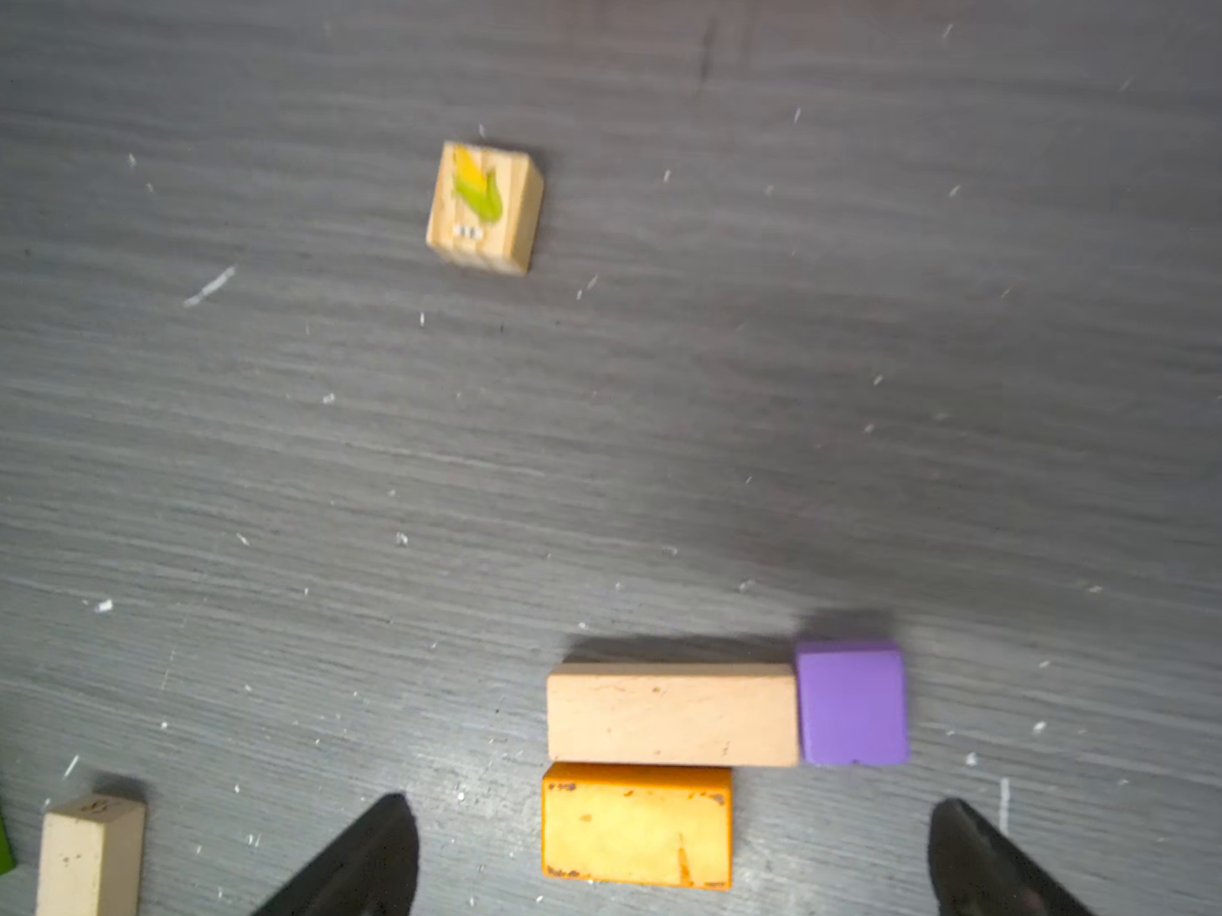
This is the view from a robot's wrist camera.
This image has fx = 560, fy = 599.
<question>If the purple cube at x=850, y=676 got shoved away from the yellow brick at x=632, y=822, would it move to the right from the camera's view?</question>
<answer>Yes.</answer>
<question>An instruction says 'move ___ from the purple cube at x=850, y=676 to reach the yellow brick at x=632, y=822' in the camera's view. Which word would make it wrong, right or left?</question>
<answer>Right.</answer>
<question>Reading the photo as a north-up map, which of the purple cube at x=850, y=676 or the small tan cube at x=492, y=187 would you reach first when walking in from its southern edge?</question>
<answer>The purple cube.</answer>
